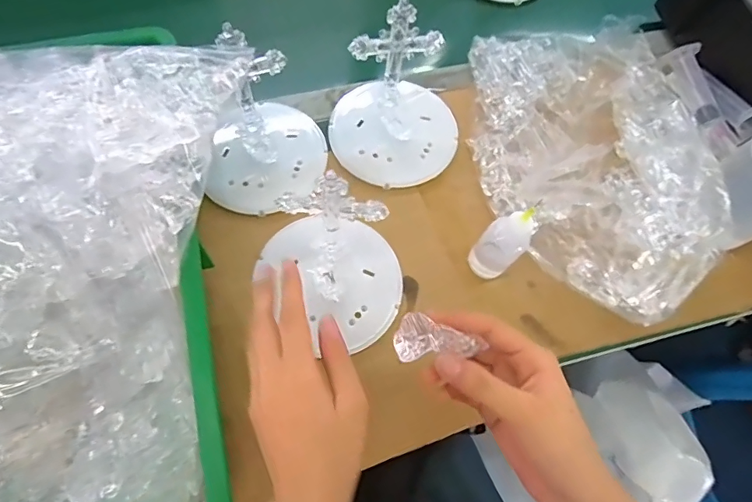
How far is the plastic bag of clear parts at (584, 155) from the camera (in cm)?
43.5
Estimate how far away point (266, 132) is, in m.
0.354
